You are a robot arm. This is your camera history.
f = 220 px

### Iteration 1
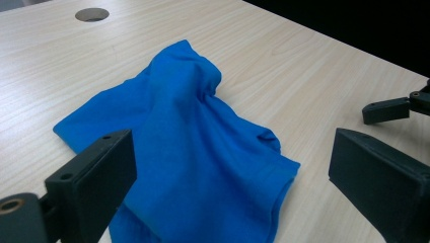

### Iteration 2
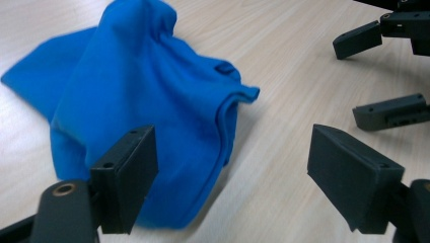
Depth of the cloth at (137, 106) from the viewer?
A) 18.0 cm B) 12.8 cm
B) 12.8 cm
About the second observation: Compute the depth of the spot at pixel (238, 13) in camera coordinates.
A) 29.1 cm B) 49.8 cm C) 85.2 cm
A) 29.1 cm
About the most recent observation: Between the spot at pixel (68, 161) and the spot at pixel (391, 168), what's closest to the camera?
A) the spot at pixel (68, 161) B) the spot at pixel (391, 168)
B) the spot at pixel (391, 168)
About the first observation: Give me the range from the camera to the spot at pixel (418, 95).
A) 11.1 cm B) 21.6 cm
B) 21.6 cm
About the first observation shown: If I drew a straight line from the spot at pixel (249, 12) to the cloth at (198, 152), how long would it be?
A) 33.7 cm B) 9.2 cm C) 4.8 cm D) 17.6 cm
A) 33.7 cm
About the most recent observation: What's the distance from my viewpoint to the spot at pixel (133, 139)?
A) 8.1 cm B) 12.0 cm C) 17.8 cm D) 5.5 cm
A) 8.1 cm
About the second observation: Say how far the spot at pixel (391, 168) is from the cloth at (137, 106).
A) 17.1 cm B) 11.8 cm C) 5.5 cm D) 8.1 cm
B) 11.8 cm
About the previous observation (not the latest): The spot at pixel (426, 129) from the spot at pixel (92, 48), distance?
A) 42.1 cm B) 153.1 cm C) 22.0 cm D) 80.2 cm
A) 42.1 cm
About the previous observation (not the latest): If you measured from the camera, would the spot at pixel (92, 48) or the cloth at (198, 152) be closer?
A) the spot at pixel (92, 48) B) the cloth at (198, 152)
B) the cloth at (198, 152)
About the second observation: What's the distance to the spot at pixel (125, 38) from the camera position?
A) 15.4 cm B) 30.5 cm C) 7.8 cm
A) 15.4 cm
